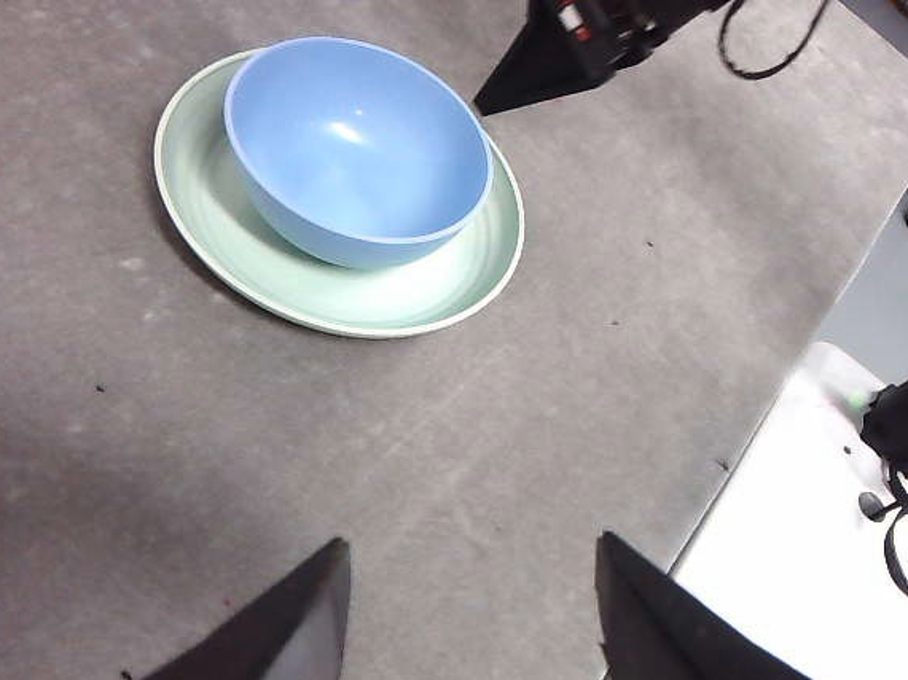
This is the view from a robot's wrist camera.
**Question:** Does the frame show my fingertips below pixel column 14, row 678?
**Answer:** No.

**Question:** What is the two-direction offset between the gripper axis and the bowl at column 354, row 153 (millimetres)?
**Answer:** Move 72 millimetres left and 49 millimetres up.

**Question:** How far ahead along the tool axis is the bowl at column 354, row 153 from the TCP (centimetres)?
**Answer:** Approximately 33.9 centimetres.

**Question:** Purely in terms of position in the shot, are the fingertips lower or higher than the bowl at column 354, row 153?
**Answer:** In the shot, the fingertips appear lower than the bowl at column 354, row 153.

